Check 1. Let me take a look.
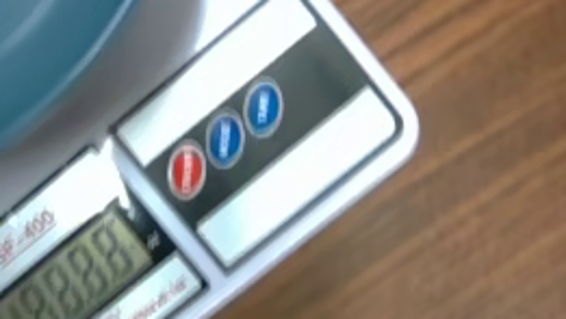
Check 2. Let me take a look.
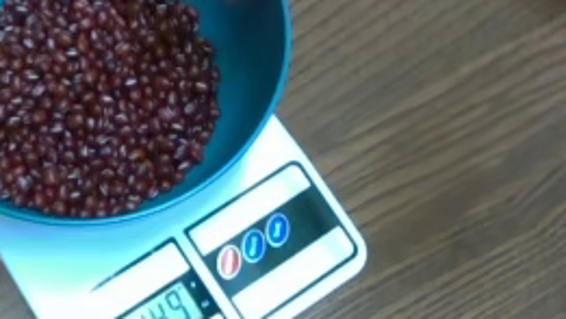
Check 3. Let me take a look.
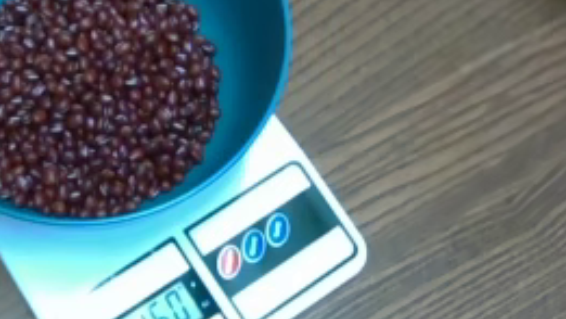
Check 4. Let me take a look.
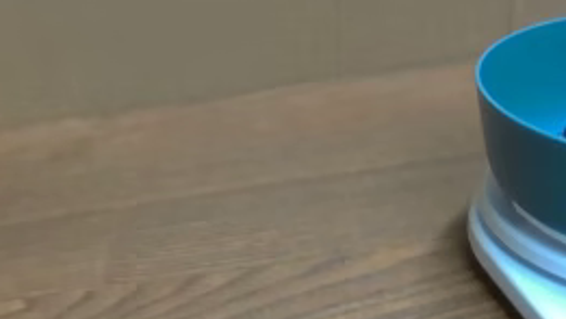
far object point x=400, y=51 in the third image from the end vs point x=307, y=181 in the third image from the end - Point x=400, y=51 in the third image from the end
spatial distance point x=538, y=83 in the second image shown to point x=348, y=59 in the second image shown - 0.11 metres
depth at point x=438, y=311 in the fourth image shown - 0.36 metres
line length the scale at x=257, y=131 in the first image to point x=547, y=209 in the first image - 0.09 metres
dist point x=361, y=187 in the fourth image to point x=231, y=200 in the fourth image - 0.08 metres
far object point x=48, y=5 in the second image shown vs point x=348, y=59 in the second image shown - Point x=348, y=59 in the second image shown
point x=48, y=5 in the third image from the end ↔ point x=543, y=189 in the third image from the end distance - 0.27 metres
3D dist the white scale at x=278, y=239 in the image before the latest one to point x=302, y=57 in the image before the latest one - 0.11 metres
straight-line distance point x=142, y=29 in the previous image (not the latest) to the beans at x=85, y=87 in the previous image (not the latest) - 0.04 metres
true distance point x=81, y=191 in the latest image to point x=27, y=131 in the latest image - 0.13 metres
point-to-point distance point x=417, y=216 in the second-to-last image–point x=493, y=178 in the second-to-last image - 0.05 metres
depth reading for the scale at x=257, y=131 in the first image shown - 0.21 metres
